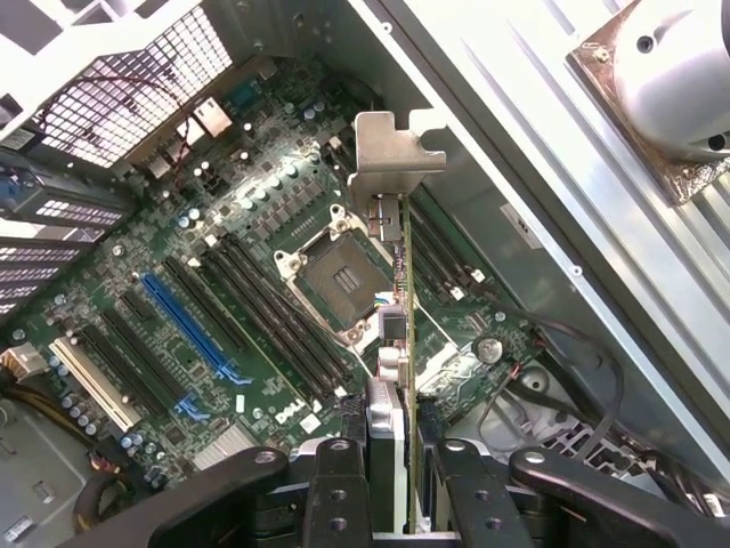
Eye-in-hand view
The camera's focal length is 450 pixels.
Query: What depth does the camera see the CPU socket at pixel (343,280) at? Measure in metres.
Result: About 0.345 metres.
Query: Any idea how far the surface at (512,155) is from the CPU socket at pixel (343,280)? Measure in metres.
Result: roughly 0.177 metres
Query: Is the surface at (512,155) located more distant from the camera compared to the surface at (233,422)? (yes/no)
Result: no
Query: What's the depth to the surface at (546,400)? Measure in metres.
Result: 0.373 metres or so.
